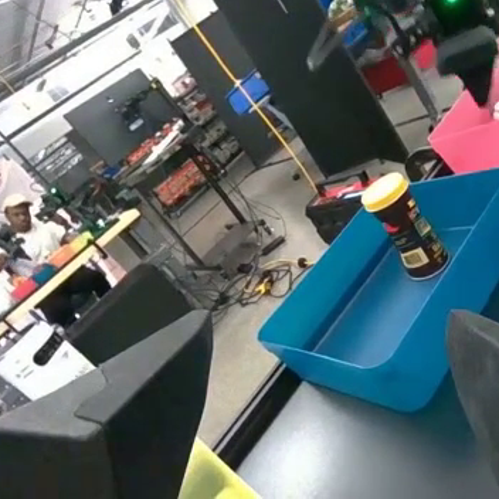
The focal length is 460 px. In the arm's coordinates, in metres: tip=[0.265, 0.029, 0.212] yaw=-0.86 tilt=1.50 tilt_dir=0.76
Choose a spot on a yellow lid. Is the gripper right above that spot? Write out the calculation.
Yellow lid: at (387, 189)
Spot straight below the gripper: below the picture
Error right in the picture: about 0.034 m
Error up in the picture: about 0.352 m
Picture right, in the arm's axes = (cos(yaw), sin(yaw)) = (cos(-0.86), sin(-0.86)) = (0.652, -0.758)
Picture up, in the arm's axes = (-sin(yaw), cos(yaw)) = (0.758, 0.652)
Move = error right * picture right + error up * picture up = 0.034 * (0.652, -0.758) + 0.352 * (0.758, 0.652) = (0.289, 0.204) m
Target = tip + move = (0.265, 0.029) + (0.289, 0.204) = (0.554, 0.233) m
Length of the move = sqrt(0.289^2 + 0.204^2) = 0.354 m
Lined up (within 0.02 m)? 0.354 >= 0.02, so no
